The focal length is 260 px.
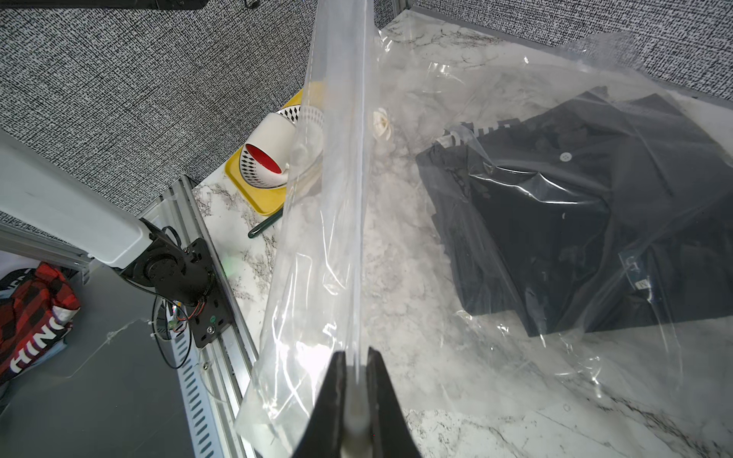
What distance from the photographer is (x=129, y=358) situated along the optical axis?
460mm

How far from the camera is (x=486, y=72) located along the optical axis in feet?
1.663

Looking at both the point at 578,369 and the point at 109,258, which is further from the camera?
the point at 109,258

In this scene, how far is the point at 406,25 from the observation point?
652 mm

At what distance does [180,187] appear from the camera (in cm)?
61.8

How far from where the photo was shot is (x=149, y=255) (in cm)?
35.2

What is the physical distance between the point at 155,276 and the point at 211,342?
13.8 centimetres

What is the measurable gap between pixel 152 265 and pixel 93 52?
403 mm

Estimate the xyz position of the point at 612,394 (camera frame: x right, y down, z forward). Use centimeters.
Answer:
(26.4, 16.6, 26.5)

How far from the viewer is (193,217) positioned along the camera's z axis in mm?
559

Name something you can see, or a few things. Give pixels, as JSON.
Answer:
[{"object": "soft black folded shirt", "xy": [575, 206]}]

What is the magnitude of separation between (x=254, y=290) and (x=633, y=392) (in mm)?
497

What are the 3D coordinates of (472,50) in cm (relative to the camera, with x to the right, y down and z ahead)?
(24.7, -34.1, 54.5)

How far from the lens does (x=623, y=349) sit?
27.6 centimetres

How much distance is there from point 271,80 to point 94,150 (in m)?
0.398

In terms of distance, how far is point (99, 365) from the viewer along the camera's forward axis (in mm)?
473

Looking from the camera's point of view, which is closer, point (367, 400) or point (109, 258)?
point (367, 400)

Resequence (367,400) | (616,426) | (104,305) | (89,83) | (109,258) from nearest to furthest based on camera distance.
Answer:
(367,400)
(616,426)
(109,258)
(89,83)
(104,305)
